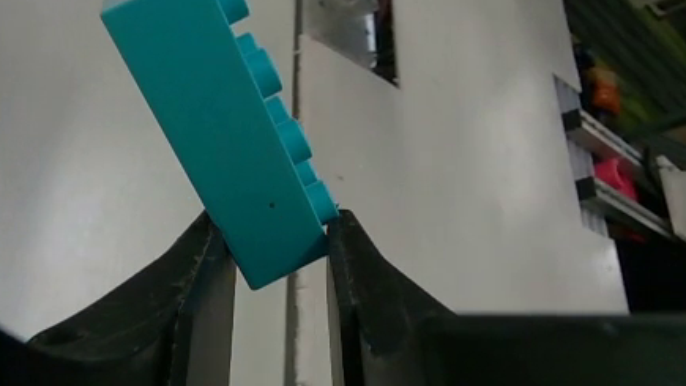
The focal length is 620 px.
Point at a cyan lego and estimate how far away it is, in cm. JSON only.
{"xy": [207, 82], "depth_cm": 11.4}
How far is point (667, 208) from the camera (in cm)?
101.0
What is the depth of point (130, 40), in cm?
10.9
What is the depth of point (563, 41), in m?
1.014
